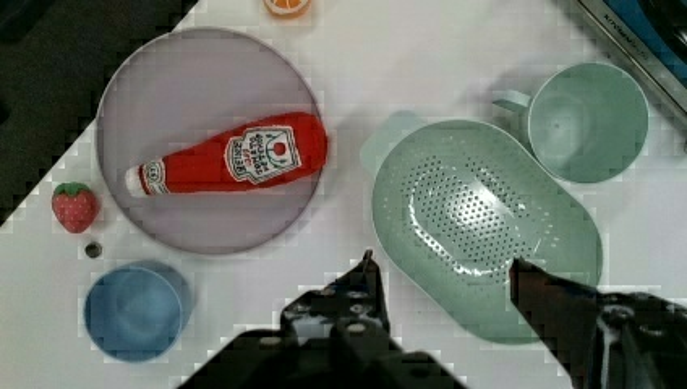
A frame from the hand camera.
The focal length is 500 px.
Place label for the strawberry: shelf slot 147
Question: What is the direct line distance between the ketchup bottle seen at (230, 159) and the strainer seen at (486, 226) in cm? No need to be exact.
Answer: 27 cm

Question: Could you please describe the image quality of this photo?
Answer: The photo looks low in resolution, with blocky compression marks visible around many edges.

Question: Distance of the point at (410, 227) from the lens in cm? No need to be exact.
Answer: 52 cm

Question: How far off is the point at (480, 243) from whoever took this picture in cm? No need to be exact.
Answer: 52 cm

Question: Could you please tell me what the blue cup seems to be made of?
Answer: The blue cup seems to be made of plastic.

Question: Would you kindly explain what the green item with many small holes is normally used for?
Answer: It is normally used for draining liquid from food, such as washed vegetables or fruit.

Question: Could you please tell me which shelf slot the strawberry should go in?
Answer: Shelf slot 147.

